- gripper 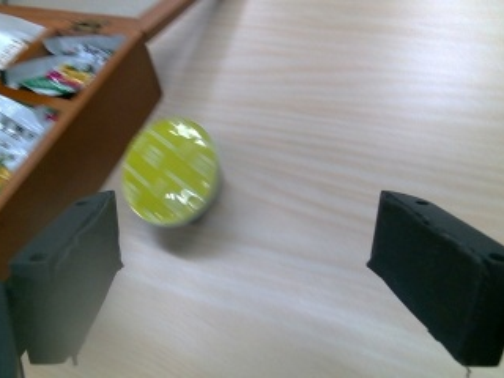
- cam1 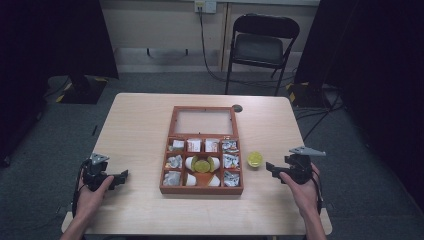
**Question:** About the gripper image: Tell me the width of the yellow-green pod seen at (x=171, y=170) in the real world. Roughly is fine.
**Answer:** 0.05 meters

